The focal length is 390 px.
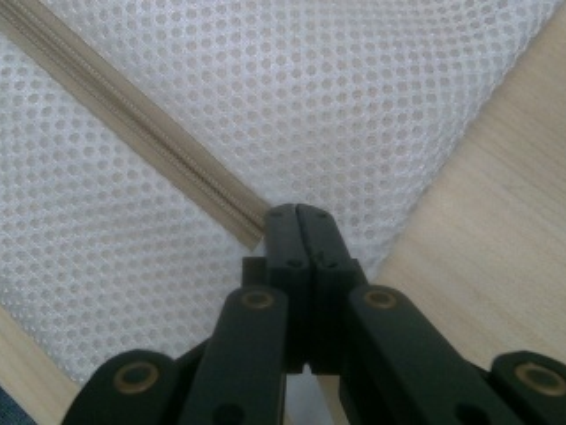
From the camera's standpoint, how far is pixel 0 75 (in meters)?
0.116

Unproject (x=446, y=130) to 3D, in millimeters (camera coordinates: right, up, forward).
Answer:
(47, 24, 115)

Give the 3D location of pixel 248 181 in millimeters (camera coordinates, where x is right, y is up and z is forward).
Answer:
(-11, 9, 116)

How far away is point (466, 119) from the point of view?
115 millimetres

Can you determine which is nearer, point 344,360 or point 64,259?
point 344,360

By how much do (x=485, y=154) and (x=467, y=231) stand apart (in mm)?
23

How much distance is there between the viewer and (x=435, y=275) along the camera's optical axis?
0.114 metres

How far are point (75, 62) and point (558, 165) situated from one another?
15.0cm

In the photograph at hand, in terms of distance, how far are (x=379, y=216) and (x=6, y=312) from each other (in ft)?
0.390

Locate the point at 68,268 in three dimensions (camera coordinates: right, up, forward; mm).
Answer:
(-66, -17, 114)

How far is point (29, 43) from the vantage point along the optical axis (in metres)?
0.120

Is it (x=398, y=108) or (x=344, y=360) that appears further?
(x=398, y=108)

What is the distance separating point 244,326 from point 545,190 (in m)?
0.101

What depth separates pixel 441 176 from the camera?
0.116m

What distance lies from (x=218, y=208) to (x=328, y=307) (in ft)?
0.175

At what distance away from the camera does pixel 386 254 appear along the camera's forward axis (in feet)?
0.374

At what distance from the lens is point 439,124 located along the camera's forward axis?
115mm

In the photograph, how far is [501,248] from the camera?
0.114 m

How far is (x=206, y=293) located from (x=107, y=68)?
78mm

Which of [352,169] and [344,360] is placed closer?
[344,360]

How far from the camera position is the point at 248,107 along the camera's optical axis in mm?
116
